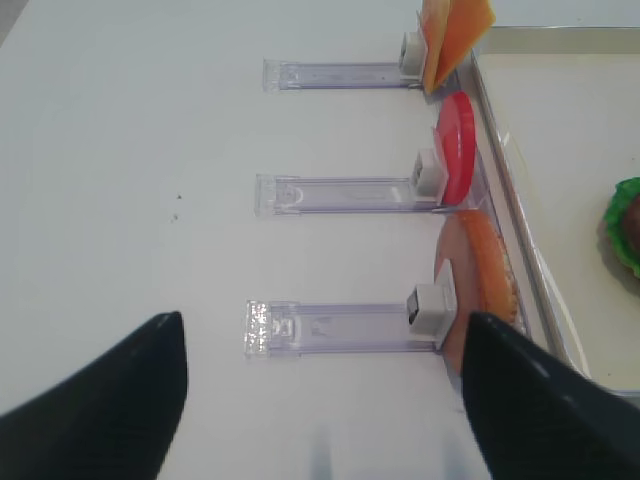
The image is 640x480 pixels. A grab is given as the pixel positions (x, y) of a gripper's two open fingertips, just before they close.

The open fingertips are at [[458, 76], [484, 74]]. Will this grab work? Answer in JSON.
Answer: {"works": false, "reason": "off_balance"}

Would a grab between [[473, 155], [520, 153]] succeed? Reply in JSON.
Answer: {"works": true}

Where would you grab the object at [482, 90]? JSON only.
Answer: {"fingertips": [[480, 150], [510, 149]]}

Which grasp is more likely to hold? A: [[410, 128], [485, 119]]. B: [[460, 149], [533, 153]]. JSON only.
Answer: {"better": "A", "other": "finger_hits_object"}

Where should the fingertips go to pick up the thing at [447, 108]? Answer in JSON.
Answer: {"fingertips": [[414, 148], [494, 140]]}

